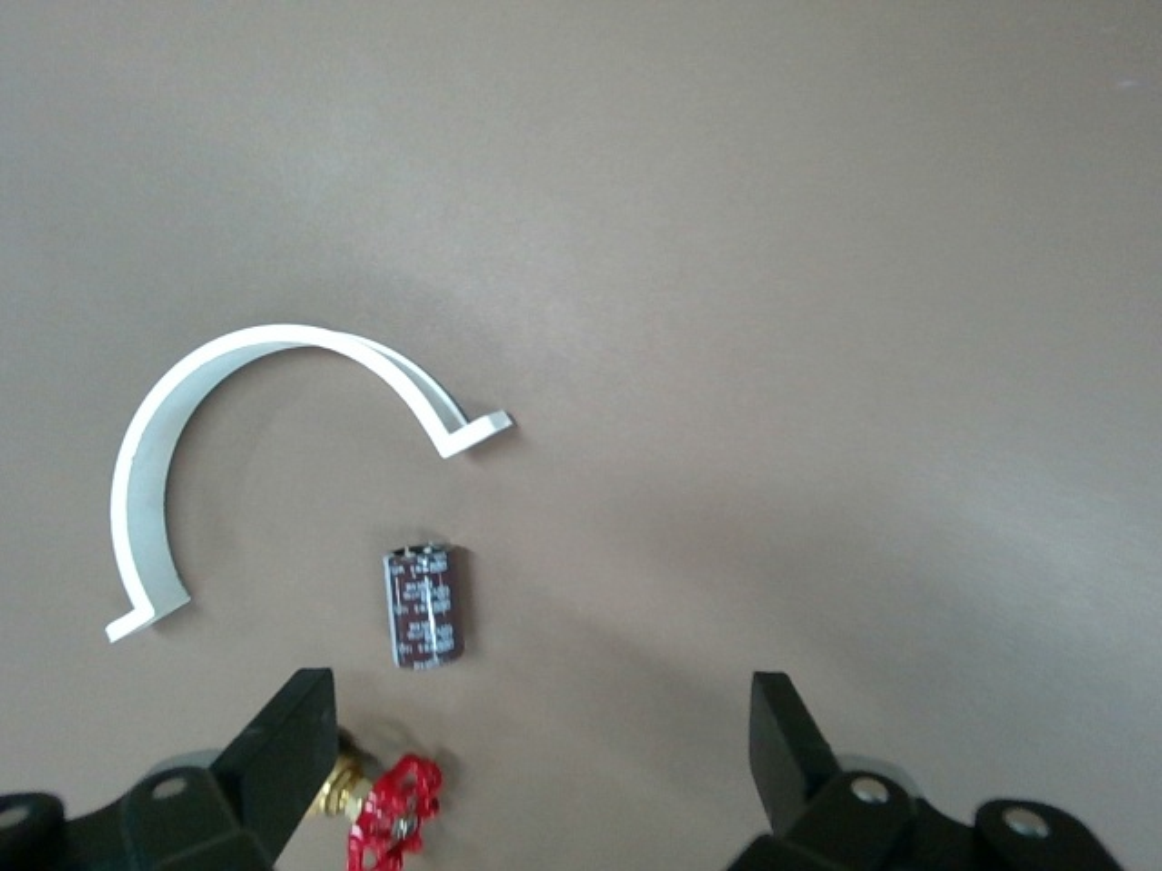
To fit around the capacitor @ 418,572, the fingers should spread 28 millimeters.
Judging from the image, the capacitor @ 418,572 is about 49 millimeters long.
